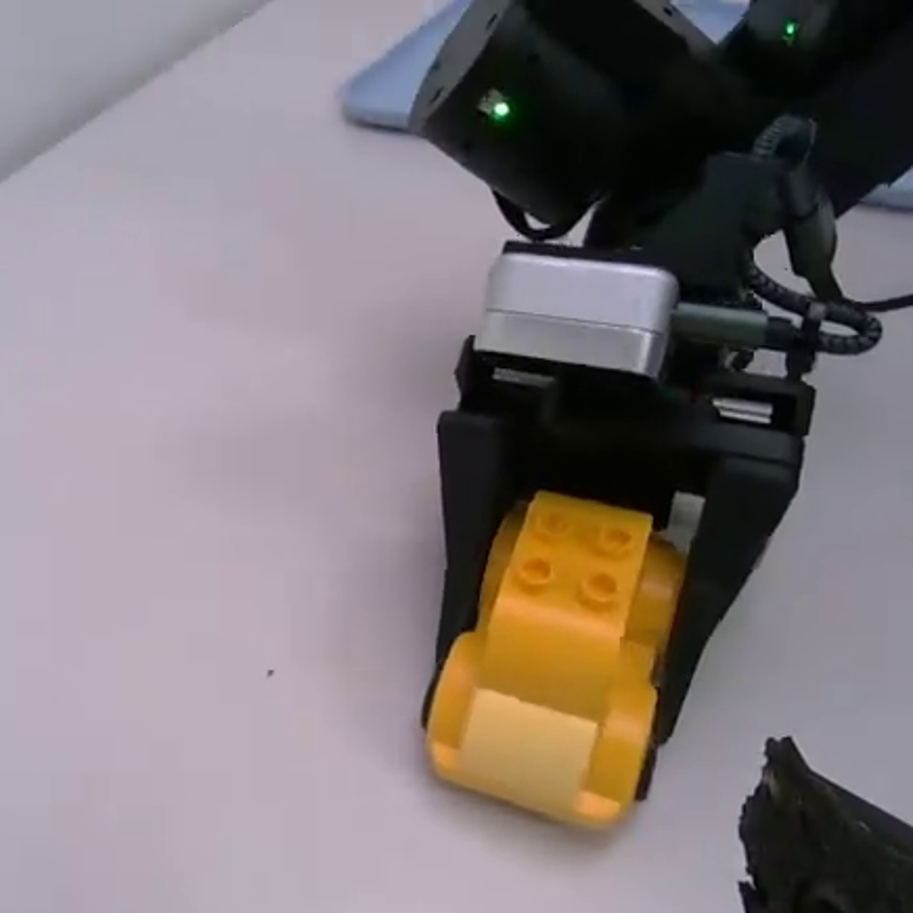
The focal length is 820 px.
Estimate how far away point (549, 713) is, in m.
0.210
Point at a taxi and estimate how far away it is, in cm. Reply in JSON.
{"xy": [564, 652], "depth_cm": 20.3}
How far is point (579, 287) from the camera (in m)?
0.181
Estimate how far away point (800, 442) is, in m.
0.211
